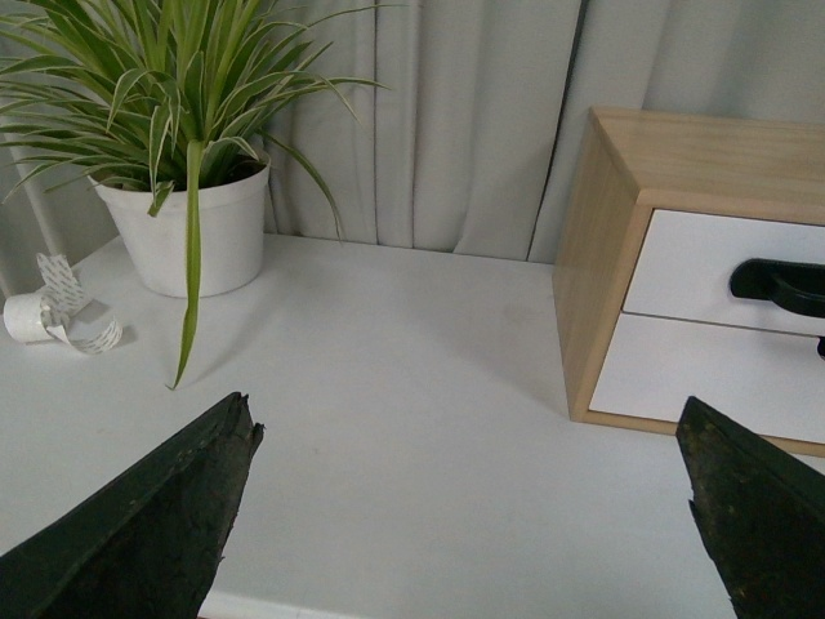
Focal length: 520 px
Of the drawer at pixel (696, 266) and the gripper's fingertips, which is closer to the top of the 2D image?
the drawer at pixel (696, 266)

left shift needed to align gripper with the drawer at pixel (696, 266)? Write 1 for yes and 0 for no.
0

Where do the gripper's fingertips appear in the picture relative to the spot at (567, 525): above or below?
above

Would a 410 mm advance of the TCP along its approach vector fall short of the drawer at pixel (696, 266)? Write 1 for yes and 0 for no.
0

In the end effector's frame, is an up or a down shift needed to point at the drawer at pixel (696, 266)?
down

